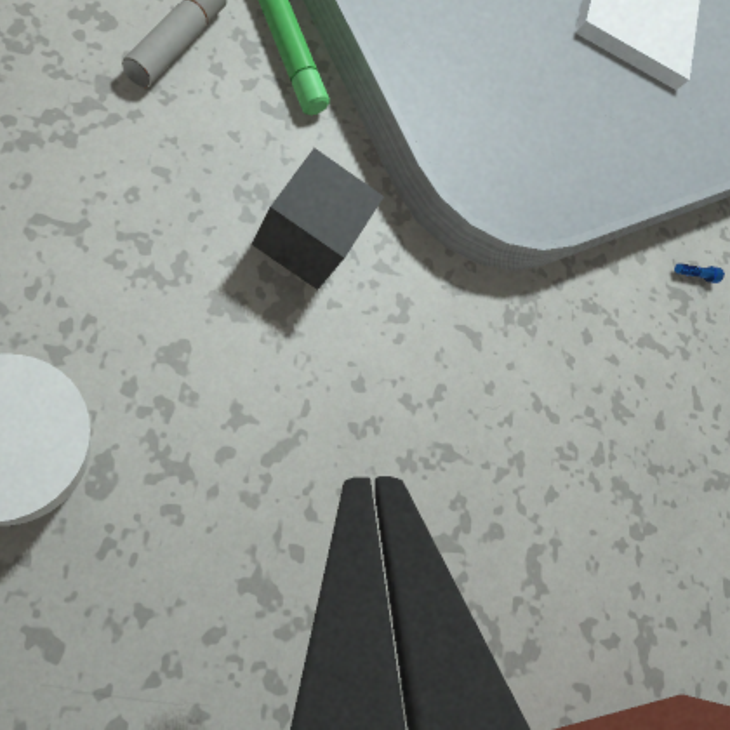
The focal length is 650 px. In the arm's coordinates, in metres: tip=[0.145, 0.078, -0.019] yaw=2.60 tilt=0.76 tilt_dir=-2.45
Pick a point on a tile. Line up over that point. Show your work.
Tile: pixel (638, 16)
Spot straight below the gripper: (284, 506)
Gap right in the image ≈ 0.149 m
Gap up in the image ≈ 0.198 m
Image right, in the arm's axes = (cos(yaw), sin(yaw)) = (cos(2.60), sin(2.60)) = (-0.857, 0.516)
Image up, in the arm's axes = (-sin(yaw), cos(yaw)) = (-0.516, -0.857)
Move = gap right · image right + gap up · image up = 0.149 · (-0.857, 0.516) + 0.198 · (-0.516, -0.857) = (-0.230, -0.093) m
New position = tip + move = (0.145, 0.078) + (-0.230, -0.093) = (-0.085, -0.015) m
Distance to move = √((-0.230)² + (-0.093)²) = 0.248 m
Lined up to begin with (within 0.02 m)? 0.248 ≥ 0.02, so no
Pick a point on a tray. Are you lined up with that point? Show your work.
Tray: pixel (557, 96)
Spot straight below the gripper: (284, 506)
Gap right in the image ≈ 0.107 m
Gap up in the image ≈ 0.153 m
Image right, in the arm's axes = (cos(yaw), sin(yaw)) = (cos(2.60), sin(2.60)) = (-0.857, 0.516)
Image up, in the arm's axes = (-sin(yaw), cos(yaw)) = (-0.516, -0.857)
Move = gap right · image right + gap up · image up = 0.107 · (-0.857, 0.516) + 0.153 · (-0.516, -0.857) = (-0.171, -0.076) m
New position = tip + move = (0.145, 0.078) + (-0.171, -0.076) = (-0.026, 0.002) m
Distance to move = √((-0.171)² + (-0.076)²) = 0.187 m
Lined up (within 0.02 m)? 0.187 ≥ 0.02, so no
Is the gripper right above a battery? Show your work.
Battery: pixel (174, 33)
Spot straight below the gripper: (284, 506)
Gap right in the image ≈ -0.039 m
Gap up in the image ≈ 0.139 m
Image right, in the arm's axes = (cos(yaw), sin(yaw)) = (cos(2.60), sin(2.60)) = (-0.857, 0.516)
Image up, in the arm's axes = (-sin(yaw), cos(yaw)) = (-0.516, -0.857)
Move = gap right · image right + gap up · image up = -0.039 · (-0.857, 0.516) + 0.139 · (-0.516, -0.857) = (-0.038, -0.139) m
New position = tip + move = (0.145, 0.078) + (-0.038, -0.139) = (0.107, -0.061) m
Distance to move = √((-0.038)² + (-0.139)²) = 0.144 m
Lined up (within 0.02 m)? 0.144 ≥ 0.02, so no
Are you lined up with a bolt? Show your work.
Bolt: pixel (704, 273)
Spot straight below the gripper: (284, 506)
Gap right in the image ≈ 0.159 m
Gap up in the image ≈ 0.084 m
Image right, in the arm's axes = (cos(yaw), sin(yaw)) = (cos(2.60), sin(2.60)) = (-0.857, 0.516)
Image up, in the arm's axes = (-sin(yaw), cos(yaw)) = (-0.516, -0.857)
Move = gap right · image right + gap up · image up = 0.159 · (-0.857, 0.516) + 0.084 · (-0.516, -0.857) = (-0.180, 0.010) m
New position = tip + move = (0.145, 0.078) + (-0.180, 0.010) = (-0.035, 0.088) m
Distance to move = √((-0.180)² + 0.010²) = 0.180 m
Lined up (within 0.02 m)? 0.180 ≥ 0.02, so no
